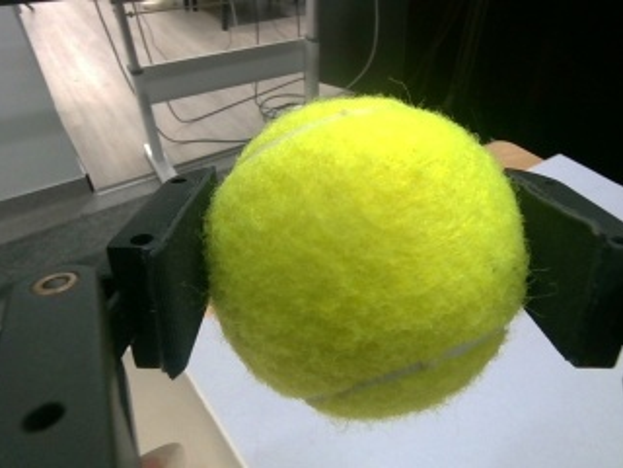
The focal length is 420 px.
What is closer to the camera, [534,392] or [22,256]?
[534,392]

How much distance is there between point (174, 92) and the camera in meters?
1.67

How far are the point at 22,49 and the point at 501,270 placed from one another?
61.21 inches

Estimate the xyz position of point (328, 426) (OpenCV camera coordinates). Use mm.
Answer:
(13, 144, 315)

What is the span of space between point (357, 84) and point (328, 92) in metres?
0.33

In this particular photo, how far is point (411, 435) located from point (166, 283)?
291 millimetres

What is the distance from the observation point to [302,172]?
3.08 inches

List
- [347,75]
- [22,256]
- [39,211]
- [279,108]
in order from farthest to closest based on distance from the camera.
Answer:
[279,108] → [347,75] → [39,211] → [22,256]

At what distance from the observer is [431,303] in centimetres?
7.6

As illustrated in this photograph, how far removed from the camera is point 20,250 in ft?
4.60

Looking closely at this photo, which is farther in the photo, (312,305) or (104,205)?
(104,205)

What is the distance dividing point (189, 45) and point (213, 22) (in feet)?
2.01

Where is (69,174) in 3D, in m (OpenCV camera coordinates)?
(-0.863, -0.212, 1.530)

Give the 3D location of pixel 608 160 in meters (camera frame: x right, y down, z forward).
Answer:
(0.897, -0.221, 1.228)

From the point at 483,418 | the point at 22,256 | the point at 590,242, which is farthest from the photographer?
the point at 22,256

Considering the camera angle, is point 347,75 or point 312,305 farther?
point 347,75

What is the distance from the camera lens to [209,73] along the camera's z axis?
170.5 cm

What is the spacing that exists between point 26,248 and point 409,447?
58.87 inches

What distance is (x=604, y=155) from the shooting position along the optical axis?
123.2cm

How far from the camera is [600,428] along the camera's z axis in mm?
318

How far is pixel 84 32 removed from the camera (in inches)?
123.55

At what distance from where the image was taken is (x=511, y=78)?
1437mm

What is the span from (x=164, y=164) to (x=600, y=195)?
1.54 meters
